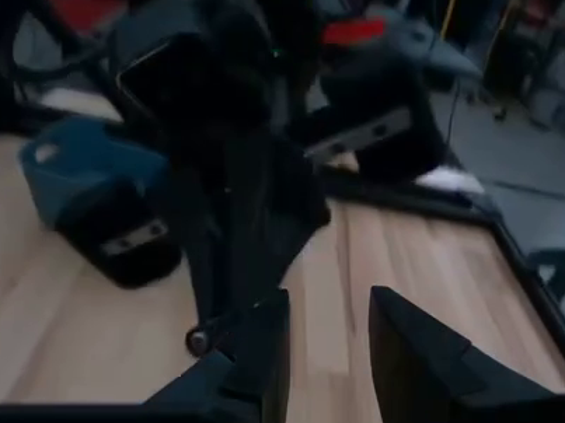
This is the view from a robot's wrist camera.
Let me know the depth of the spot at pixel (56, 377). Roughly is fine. 349 mm
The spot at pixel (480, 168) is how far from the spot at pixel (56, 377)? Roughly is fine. 3160 mm
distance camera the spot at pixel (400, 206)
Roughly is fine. 685 mm
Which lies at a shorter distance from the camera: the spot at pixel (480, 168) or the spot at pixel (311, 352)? the spot at pixel (311, 352)
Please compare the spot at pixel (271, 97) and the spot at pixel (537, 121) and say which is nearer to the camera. the spot at pixel (271, 97)
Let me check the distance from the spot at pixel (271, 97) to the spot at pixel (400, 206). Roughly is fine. 501 mm
